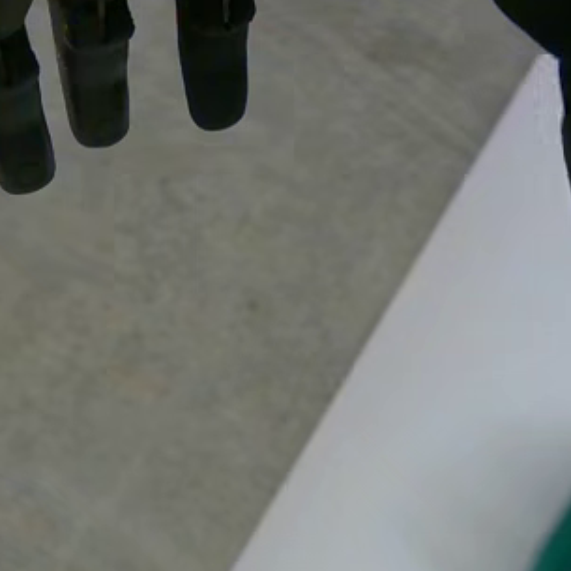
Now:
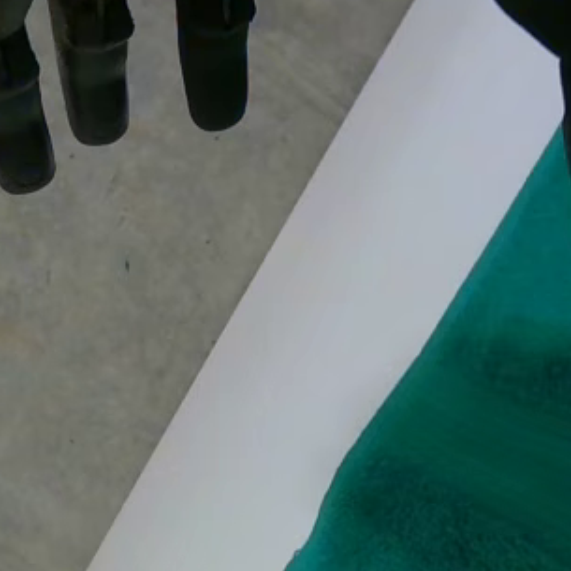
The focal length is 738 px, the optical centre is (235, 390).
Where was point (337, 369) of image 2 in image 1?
[503, 427]
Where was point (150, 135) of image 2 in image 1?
[279, 175]
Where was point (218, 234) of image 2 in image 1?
[345, 275]
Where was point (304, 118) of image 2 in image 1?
[436, 155]
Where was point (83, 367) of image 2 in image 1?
[205, 410]
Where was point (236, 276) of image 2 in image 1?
[363, 317]
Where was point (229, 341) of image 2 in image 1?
[357, 386]
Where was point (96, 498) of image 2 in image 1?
[214, 545]
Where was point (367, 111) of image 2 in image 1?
[508, 146]
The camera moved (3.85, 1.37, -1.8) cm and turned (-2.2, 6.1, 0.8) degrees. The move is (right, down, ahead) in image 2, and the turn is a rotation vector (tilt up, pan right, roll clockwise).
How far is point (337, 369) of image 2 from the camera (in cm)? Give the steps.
Same point in image 1: (503, 427)
Lens distortion: small
With the camera's turn undone = (503, 427) rotated by (2.2, -6.1, -0.8) degrees = (417, 395)
Disparity in x = 417 - 337 = 80 px
Pixels from centre = 417 - 235 = 182 px
Depth = (focal length × move right - pixels from centre × move ahead) / disparity = (738 × 3.85 - 182 × (-1.8)) / 80 = (2841.3 - (-327.6)) / 80 = 3168.9 / 80 = 39.6 cm
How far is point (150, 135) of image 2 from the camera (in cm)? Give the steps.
Same point in image 1: (279, 175)
Lens distortion: small
With the camera's turn undone = (279, 175) rotated by (2.2, -6.1, -0.8) degrees = (197, 144)
Disparity in x = 197 - 150 = 47 px
Pixels from centre = 197 - 235 = -38 px
Depth = (focal length × move right - pixels from centre × move ahead) / disparity = (738 × 3.85 - (-38) × (-1.8)) / 47 = (2841.3 - 68.4) / 47 = 2772.9 / 47 = 59.0 cm
